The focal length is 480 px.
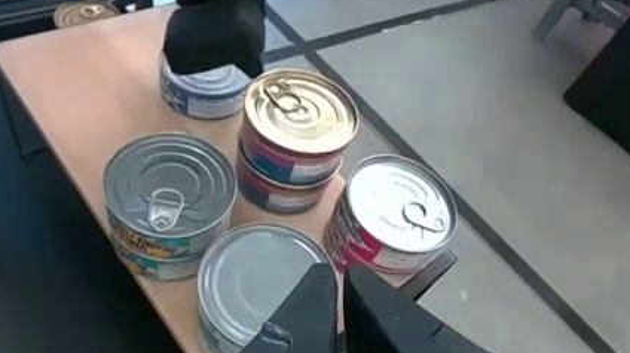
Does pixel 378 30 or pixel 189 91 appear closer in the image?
pixel 189 91

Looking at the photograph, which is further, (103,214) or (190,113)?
(190,113)

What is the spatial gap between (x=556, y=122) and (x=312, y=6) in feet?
4.234

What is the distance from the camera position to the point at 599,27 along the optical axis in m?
2.994

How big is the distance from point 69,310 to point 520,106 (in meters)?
2.258

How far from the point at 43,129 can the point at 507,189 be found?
72.18 inches

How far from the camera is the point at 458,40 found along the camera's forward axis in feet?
8.351

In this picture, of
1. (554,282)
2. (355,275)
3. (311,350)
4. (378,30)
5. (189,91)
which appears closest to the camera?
(311,350)

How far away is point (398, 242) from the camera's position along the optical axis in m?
0.330

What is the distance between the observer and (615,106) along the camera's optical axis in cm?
221.4

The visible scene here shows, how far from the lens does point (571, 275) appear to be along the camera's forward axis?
1.733 metres

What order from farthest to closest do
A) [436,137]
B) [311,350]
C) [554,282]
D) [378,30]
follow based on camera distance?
[378,30], [436,137], [554,282], [311,350]

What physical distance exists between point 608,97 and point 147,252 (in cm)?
241.7

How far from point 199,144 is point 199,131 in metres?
0.093

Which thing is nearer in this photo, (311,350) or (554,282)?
(311,350)

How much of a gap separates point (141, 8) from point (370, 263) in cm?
60.5

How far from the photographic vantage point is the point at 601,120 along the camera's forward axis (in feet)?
7.509

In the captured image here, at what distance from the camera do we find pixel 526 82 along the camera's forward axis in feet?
8.022

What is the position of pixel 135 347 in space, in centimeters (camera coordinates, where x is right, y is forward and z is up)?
(-16.9, 44.1, -16.2)

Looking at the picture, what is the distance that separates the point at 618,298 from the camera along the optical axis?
5.628 ft

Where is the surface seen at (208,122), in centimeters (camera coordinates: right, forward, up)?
(-9.7, 44.1, 4.9)

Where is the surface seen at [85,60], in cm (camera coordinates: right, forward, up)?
(-21.6, 45.6, 10.9)

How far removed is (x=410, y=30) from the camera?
8.238ft
